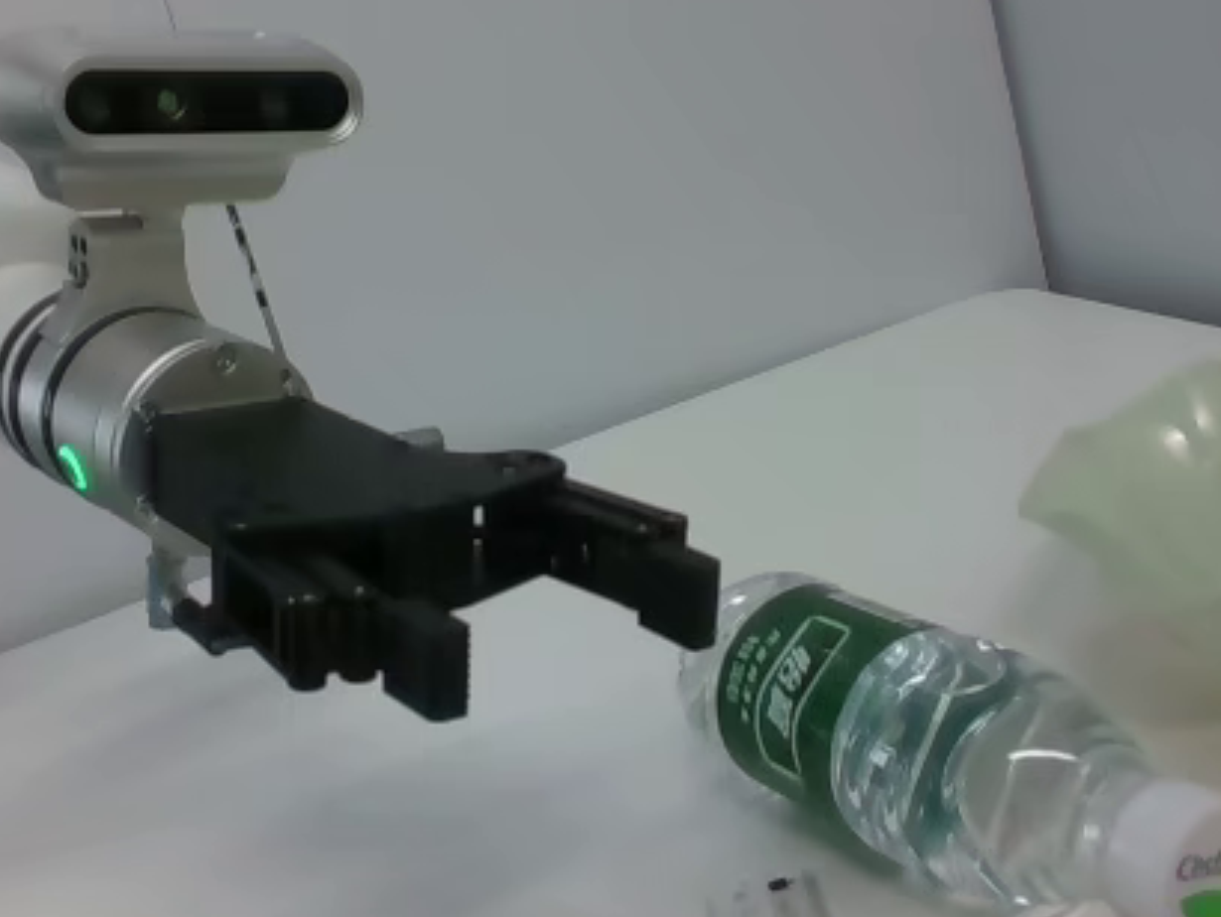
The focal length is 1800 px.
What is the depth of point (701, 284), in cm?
92.5
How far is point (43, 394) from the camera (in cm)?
45.0
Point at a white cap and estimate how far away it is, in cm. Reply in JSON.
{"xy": [1183, 864], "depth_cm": 38.0}
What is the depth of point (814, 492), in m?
0.75
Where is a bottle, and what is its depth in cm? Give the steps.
Position in the image: (951, 751)
Edges: (912, 882), (1035, 661)
Span in pixels = sqrt((1035 - 912)^2 + (882 - 661)^2) = 253 px
True span ≈ 6.3 cm
Distance = focal length * true span / span in pixels = 1800 * 6.3 / 253 = 44.8 cm
